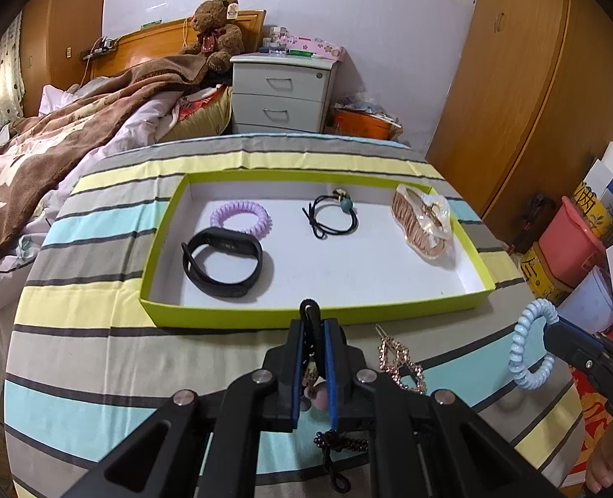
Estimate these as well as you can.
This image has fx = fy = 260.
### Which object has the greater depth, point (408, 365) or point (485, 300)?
Point (485, 300).

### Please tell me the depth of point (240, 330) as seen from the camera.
16.5 cm.

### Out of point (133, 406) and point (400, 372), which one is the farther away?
Point (400, 372).

